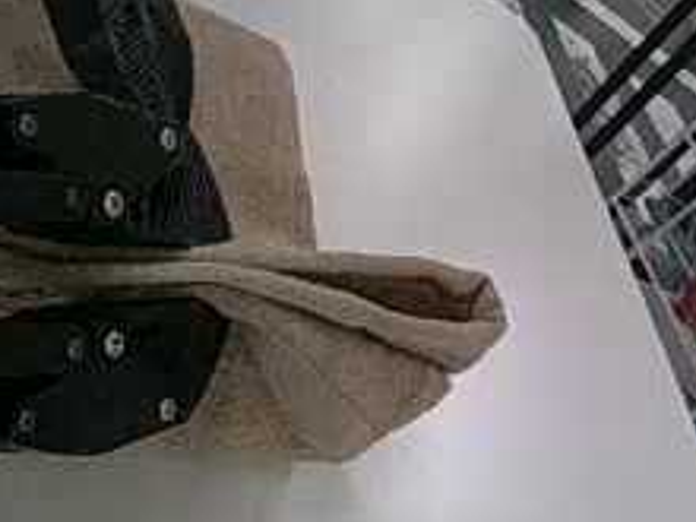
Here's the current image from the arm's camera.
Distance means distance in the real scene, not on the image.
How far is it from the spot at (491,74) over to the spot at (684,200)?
That's roughly 218.4 cm.
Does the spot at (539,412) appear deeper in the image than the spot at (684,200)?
No
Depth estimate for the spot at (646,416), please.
Approximately 43.7 cm.
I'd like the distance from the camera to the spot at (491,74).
Depth: 68.7 cm.
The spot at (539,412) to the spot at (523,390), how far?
~1.5 cm
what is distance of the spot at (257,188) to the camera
36.5 cm.
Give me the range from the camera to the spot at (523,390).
Approximately 38.7 cm.
